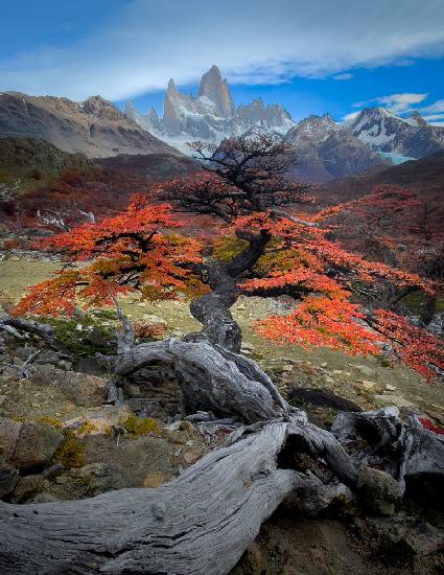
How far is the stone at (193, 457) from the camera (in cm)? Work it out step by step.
Edges: (184, 460), (201, 452)
Real span ~ 23.3 cm
Span in pixels = sqrt((201 - 184)**2 + (460 - 452)**2) = 19 px
Focal length ~ 350 px
Depth = focal length * real span / span in pixels = 350 * 23.3 / 19 = 429.2 cm
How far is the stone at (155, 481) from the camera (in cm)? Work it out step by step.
Edges: (143, 480), (164, 480)
Real span ~ 23.3 cm
Span in pixels = 164 - 143 = 21 px
Depth = focal length * real span / span in pixels = 350 * 23.3 / 21 = 388.3 cm
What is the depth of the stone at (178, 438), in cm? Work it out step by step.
Edges: (166, 437), (187, 437)
Real span ~ 29.0 cm
Span in pixels = 187 - 166 = 21 px
Depth = focal length * real span / span in pixels = 350 * 29.0 / 21 = 483.3 cm
